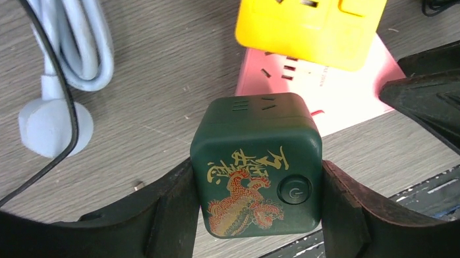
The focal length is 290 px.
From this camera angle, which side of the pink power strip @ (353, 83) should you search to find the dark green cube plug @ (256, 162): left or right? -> left
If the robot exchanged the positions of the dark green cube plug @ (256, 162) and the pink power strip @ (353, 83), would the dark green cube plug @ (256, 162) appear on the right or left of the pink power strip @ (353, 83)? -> right
